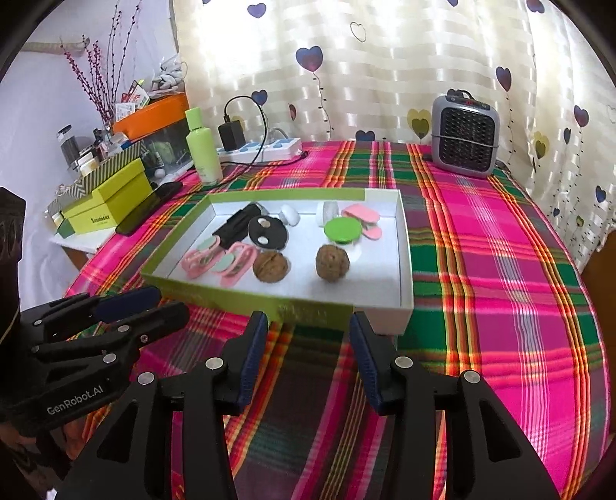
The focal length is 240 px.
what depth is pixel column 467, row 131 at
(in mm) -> Around 266 mm
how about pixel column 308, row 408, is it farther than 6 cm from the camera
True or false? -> True
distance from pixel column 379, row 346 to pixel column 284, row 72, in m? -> Around 0.602 m
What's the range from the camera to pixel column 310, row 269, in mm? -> Around 214 mm
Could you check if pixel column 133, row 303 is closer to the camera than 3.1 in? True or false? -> False
